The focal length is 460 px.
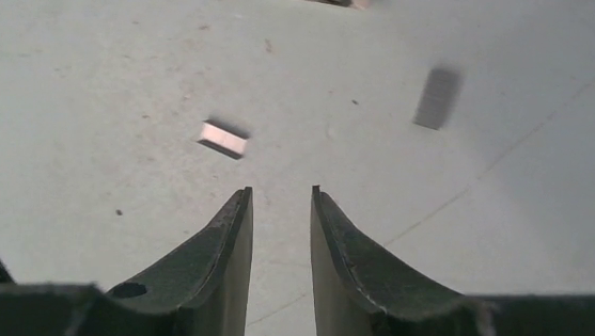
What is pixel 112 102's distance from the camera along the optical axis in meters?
0.267

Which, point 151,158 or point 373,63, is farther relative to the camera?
point 151,158

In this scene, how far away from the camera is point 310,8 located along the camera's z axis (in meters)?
0.228

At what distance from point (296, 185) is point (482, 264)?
0.102 meters

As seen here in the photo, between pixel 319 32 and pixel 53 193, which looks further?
pixel 53 193

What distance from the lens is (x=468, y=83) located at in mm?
218

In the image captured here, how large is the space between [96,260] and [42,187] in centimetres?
6.0

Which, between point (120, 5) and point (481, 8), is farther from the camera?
point (120, 5)

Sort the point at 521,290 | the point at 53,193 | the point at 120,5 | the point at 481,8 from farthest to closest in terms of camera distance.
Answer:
the point at 53,193 → the point at 120,5 → the point at 521,290 → the point at 481,8

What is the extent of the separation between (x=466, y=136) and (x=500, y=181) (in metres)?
0.027

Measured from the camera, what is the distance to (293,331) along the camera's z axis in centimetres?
26.9

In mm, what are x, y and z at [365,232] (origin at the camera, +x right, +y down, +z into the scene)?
(36, 33, 246)

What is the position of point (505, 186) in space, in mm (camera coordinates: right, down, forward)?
(100, 9, 224)

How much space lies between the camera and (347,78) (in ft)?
0.758

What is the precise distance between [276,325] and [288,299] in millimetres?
20

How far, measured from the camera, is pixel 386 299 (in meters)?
0.069

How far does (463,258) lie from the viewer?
23.6 centimetres

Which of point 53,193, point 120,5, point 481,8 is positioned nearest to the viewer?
point 481,8

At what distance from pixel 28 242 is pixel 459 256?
27.2cm

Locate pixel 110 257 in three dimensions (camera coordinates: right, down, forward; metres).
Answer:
(-0.119, 0.057, 0.291)

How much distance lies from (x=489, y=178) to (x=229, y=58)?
146mm

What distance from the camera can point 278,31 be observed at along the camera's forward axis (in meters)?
0.235

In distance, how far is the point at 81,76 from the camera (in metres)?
0.268
